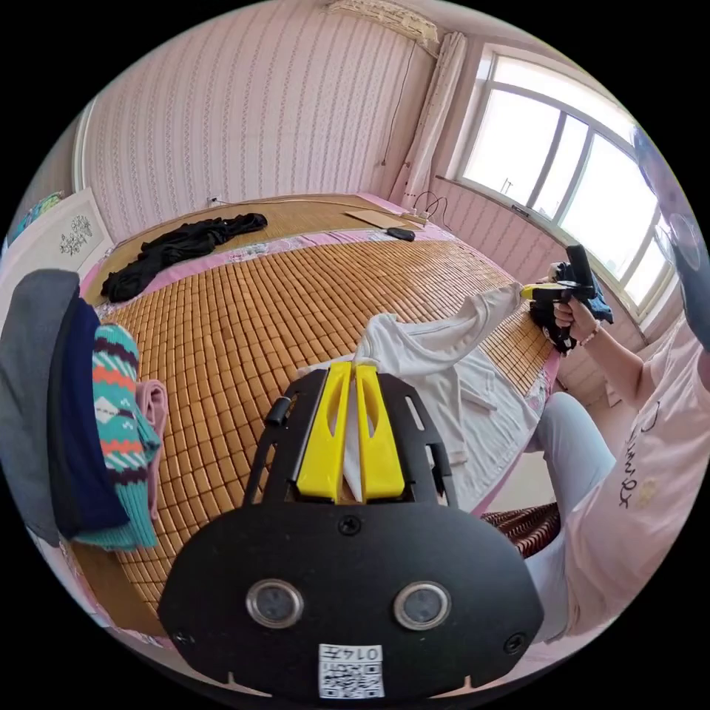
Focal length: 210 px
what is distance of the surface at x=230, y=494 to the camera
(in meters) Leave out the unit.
0.218
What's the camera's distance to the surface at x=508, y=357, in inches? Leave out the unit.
19.4
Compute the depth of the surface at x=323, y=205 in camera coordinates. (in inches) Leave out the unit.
40.7
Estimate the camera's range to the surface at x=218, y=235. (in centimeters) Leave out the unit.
60.7
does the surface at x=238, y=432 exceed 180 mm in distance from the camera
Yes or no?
Yes
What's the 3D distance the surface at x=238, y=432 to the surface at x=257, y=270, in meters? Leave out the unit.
0.470
